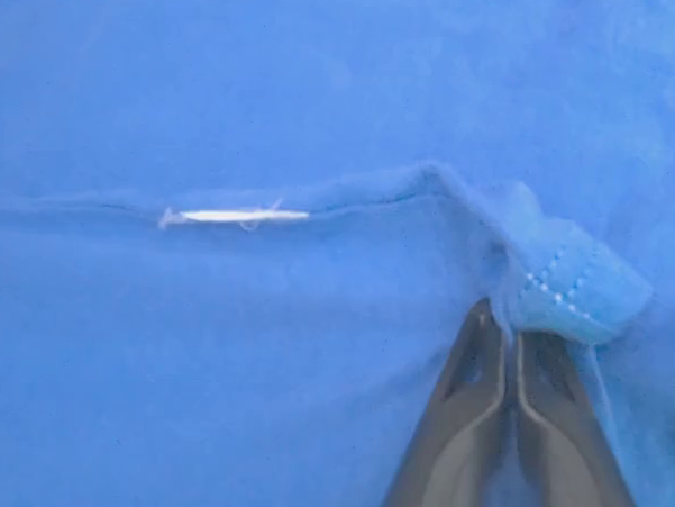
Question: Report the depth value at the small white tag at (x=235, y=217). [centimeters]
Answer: 11.9 cm.

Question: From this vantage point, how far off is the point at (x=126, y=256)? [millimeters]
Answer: 126 mm.

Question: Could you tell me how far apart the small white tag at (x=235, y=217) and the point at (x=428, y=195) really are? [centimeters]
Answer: 4.0 cm.

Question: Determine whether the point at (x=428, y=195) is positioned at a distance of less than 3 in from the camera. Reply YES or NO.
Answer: NO.

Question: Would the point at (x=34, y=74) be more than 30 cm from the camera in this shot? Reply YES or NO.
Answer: NO.

